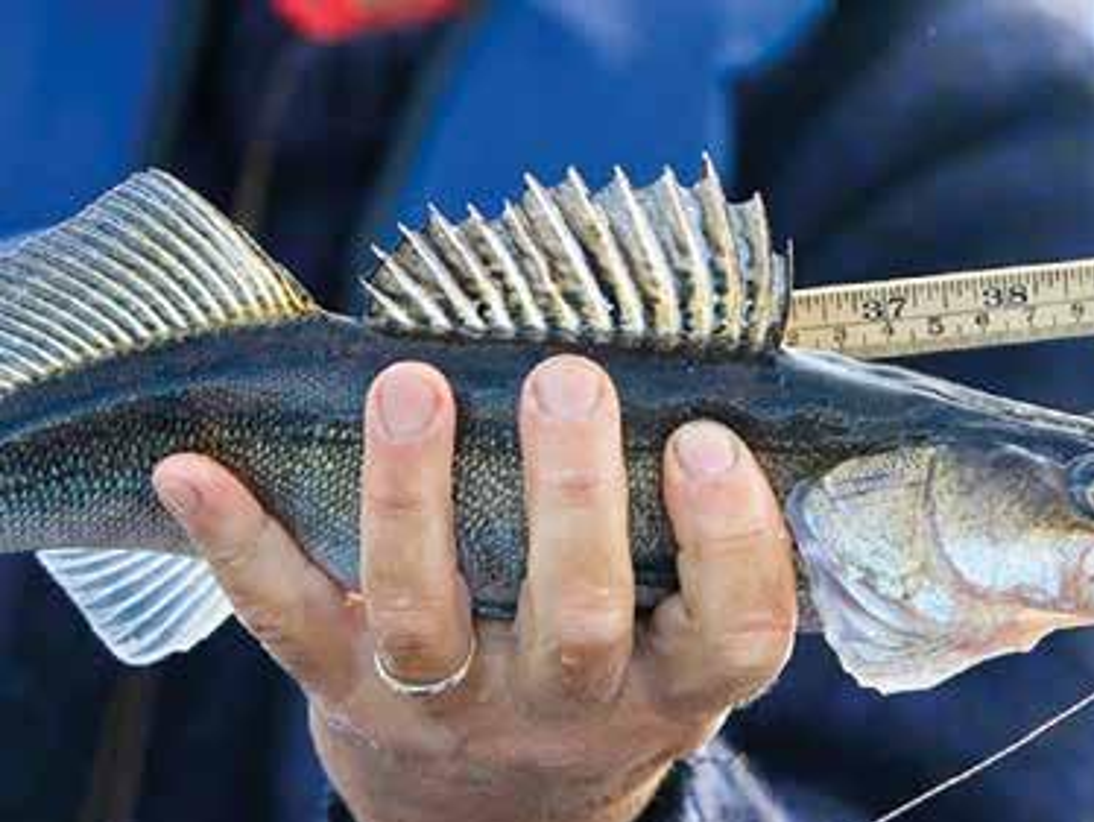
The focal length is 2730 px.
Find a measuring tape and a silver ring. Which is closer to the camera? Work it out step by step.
Measuring tape: at (984, 308), depth ~ 61.1 cm
Silver ring: at (422, 685), depth ~ 55.4 cm
Depths: 55.4 < 61.1
Answer: silver ring
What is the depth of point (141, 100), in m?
0.776
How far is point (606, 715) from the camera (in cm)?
56.9
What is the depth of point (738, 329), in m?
0.527
